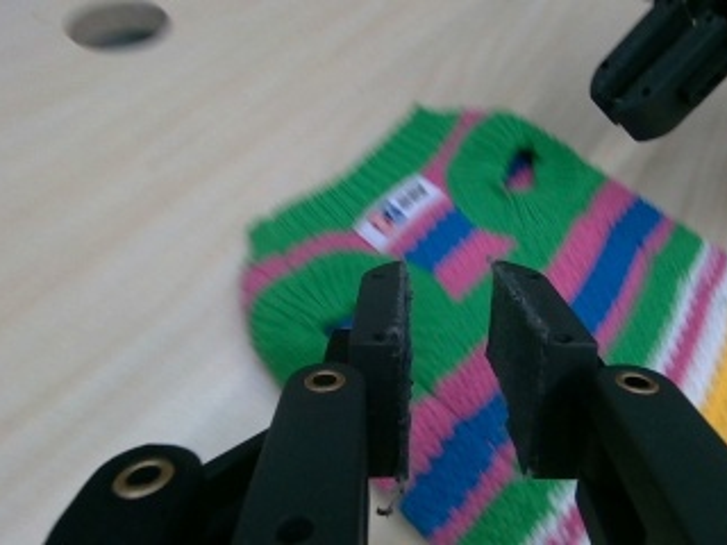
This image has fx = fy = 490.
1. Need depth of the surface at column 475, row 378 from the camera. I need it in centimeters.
I'd say 15.8 cm.
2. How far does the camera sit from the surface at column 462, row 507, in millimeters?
Close to 138 mm.
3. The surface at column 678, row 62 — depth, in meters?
Close to 0.150 m.
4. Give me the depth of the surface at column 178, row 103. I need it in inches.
Maybe 9.3 in.
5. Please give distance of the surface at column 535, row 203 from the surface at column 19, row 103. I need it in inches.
Somewhere around 9.1 in.
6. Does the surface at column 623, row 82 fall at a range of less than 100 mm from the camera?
No
